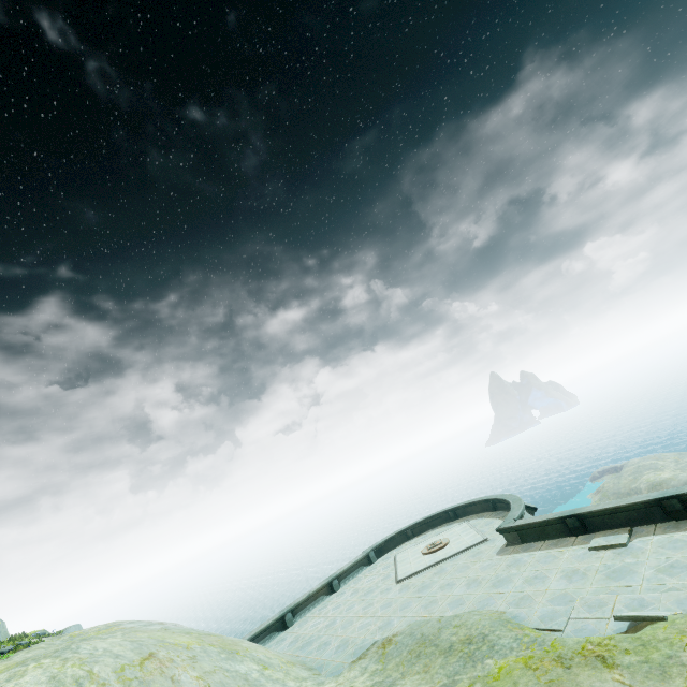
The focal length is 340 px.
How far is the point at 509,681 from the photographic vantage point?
26.6 ft

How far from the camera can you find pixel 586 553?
13266 millimetres

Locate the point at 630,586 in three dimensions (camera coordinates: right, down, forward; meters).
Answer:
(8.63, 7.31, 10.33)

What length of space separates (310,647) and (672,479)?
47.2 m

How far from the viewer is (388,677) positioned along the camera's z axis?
10.6 meters

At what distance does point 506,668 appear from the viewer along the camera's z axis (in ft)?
28.0

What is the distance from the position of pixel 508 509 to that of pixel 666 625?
16114 mm

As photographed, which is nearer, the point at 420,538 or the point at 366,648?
the point at 366,648

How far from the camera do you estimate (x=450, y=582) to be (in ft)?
53.3

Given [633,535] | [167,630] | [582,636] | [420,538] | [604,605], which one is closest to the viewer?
[582,636]

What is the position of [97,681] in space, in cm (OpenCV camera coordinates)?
(-681, 933, 949)

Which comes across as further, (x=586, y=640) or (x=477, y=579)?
(x=477, y=579)

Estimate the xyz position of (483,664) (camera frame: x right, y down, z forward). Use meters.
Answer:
(3.68, 8.45, 9.03)

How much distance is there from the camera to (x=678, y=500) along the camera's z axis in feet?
41.2

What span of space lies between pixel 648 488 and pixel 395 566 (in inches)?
1556

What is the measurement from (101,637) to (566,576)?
1757 centimetres

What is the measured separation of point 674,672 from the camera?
6.51 meters

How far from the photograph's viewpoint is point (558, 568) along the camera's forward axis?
13125 millimetres

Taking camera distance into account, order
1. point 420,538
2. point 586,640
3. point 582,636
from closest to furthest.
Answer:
point 586,640
point 582,636
point 420,538

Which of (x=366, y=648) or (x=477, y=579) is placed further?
(x=477, y=579)

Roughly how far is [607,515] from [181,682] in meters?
16.7

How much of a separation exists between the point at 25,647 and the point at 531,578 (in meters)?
19.1

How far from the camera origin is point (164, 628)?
1460 centimetres
